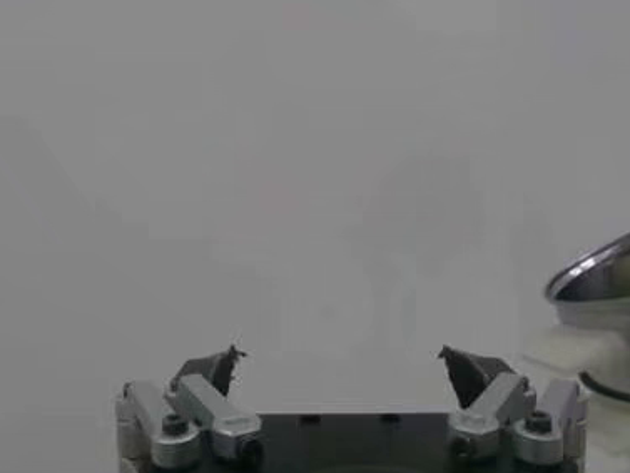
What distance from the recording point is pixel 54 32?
0.63 meters

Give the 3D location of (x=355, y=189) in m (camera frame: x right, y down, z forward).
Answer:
(0.049, -0.057, 0.670)

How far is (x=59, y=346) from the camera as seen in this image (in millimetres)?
620

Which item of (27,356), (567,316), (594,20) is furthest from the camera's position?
(594,20)

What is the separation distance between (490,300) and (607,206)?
0.21 m

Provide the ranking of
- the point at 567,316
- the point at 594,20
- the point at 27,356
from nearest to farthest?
the point at 567,316 < the point at 27,356 < the point at 594,20

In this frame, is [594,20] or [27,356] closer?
[27,356]

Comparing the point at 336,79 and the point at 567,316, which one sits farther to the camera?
the point at 336,79

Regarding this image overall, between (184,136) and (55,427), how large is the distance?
1.187 ft

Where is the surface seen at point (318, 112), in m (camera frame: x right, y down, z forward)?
(0.004, -0.150, 0.668)

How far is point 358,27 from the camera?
68.2 centimetres

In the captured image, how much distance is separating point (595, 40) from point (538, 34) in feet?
0.28

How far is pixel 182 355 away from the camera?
0.64m

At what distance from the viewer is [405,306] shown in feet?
2.20

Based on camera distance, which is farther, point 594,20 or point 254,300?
point 594,20

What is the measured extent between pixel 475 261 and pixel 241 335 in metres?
0.30

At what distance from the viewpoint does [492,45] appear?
712 millimetres

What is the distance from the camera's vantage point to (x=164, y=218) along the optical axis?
638 millimetres

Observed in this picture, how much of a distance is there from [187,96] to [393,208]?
0.919 feet

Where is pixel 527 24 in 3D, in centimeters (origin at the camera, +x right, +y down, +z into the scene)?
(28.1, -28.0, 72.3)

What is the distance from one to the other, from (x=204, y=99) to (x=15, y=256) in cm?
28.0

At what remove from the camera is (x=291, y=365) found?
65.0 centimetres

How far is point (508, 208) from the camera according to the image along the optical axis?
0.70 meters
